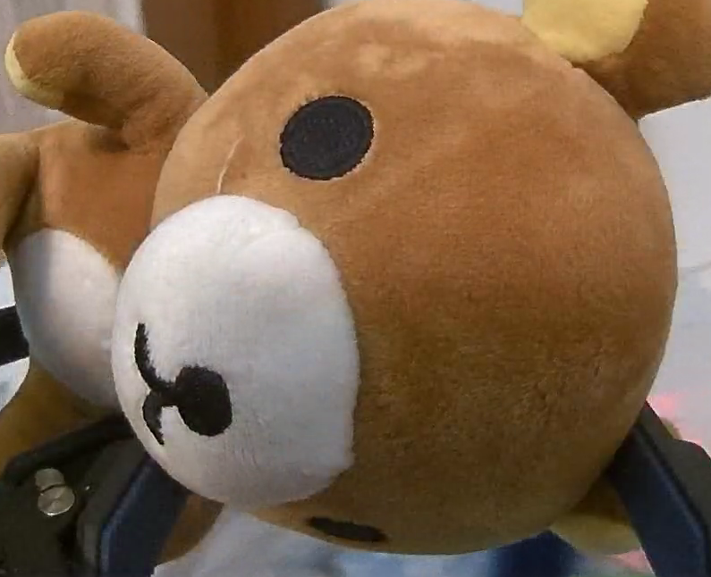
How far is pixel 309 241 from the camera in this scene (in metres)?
0.07

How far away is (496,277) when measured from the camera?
66mm

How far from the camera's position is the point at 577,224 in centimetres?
6.7

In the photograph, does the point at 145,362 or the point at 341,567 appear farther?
the point at 341,567

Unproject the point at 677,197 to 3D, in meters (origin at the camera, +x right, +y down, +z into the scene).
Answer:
(0.349, -0.093, 0.521)

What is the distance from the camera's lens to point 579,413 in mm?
76

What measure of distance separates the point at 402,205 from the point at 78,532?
6.7 centimetres

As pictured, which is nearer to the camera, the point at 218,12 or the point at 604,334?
the point at 604,334

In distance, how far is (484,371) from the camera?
0.226 ft

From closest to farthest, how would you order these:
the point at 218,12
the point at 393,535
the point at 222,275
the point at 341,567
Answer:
the point at 222,275
the point at 393,535
the point at 341,567
the point at 218,12

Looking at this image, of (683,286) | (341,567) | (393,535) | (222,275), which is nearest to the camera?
(222,275)

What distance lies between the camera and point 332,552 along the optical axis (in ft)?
1.12

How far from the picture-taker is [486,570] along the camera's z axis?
32.8 centimetres

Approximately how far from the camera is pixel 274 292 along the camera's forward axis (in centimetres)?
6.4

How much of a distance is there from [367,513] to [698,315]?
551 mm

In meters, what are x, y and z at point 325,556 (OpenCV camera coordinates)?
(-0.023, 0.181, 0.340)

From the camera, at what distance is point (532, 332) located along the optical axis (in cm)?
6.8

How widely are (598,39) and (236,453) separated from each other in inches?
3.07

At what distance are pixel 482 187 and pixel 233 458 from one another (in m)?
0.05

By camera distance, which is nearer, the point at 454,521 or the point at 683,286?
the point at 454,521

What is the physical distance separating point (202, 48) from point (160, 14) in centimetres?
12.8

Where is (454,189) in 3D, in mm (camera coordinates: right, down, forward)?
(12, -12, 66)
